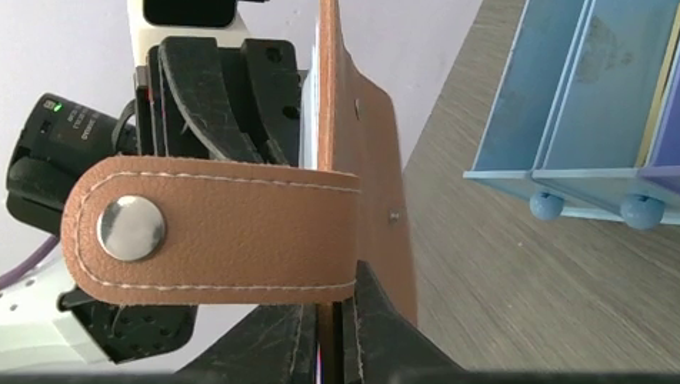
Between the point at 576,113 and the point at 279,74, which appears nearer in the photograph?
the point at 279,74

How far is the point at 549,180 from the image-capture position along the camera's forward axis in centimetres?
31.5

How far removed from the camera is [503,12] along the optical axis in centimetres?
59.6

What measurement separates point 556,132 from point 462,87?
12.28 inches

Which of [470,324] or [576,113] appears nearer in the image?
[576,113]

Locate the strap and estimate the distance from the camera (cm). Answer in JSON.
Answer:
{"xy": [222, 229], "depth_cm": 8.6}

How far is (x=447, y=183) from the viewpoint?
585 mm

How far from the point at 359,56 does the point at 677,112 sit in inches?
19.61

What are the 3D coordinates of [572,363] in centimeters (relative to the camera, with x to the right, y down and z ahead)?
(13.5, 10.0, 35.5)

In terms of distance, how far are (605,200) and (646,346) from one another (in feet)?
0.25

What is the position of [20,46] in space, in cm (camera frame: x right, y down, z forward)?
(-34.0, -15.5, 65.8)

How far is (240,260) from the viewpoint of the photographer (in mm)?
87

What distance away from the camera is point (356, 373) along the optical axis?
79 millimetres

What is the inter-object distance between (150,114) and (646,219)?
232 millimetres

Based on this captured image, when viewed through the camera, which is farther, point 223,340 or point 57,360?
point 57,360

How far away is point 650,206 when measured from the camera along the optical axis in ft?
0.94

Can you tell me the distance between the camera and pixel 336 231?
3.64 inches

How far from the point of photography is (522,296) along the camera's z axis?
1.379ft
